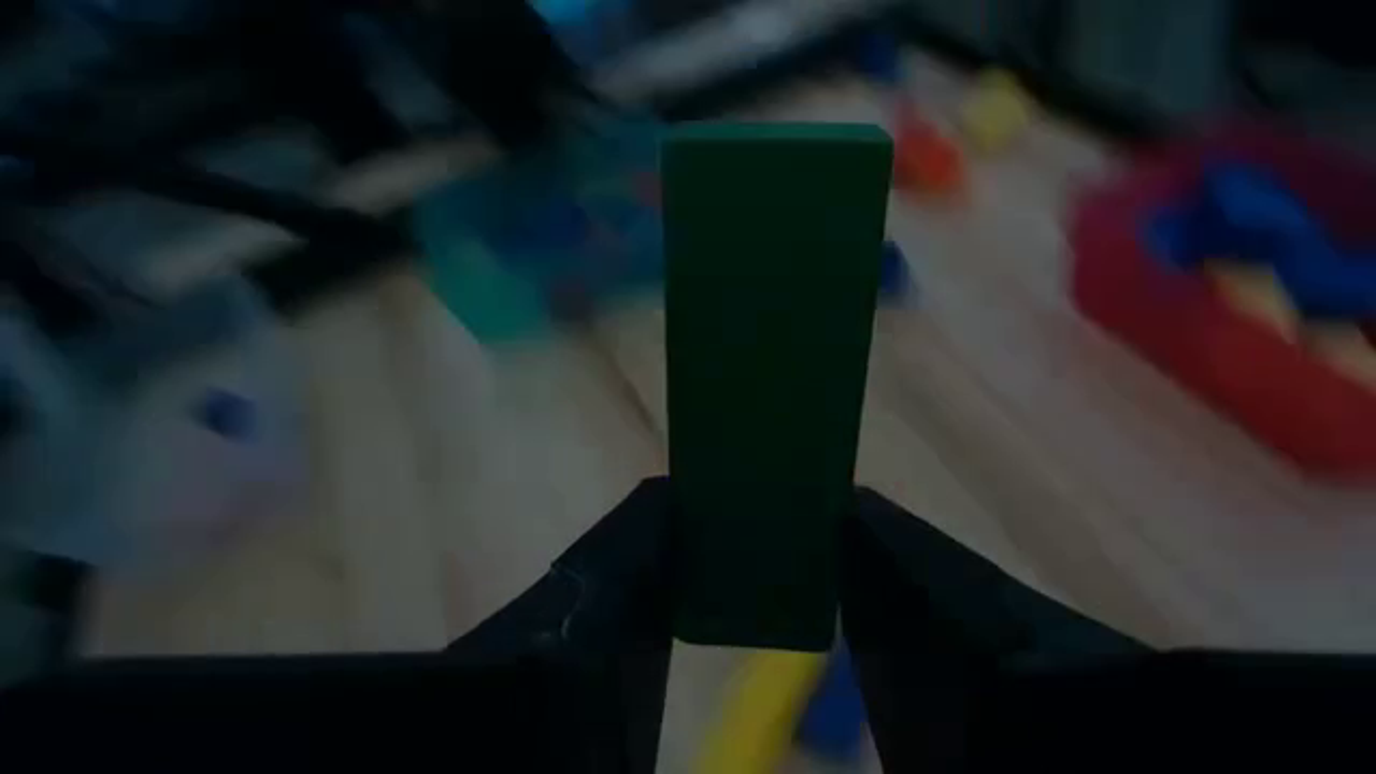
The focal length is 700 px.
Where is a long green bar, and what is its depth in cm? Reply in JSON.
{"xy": [777, 185], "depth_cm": 7.8}
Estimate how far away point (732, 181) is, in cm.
7.8
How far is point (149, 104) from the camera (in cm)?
75.1
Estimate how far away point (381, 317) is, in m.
0.525
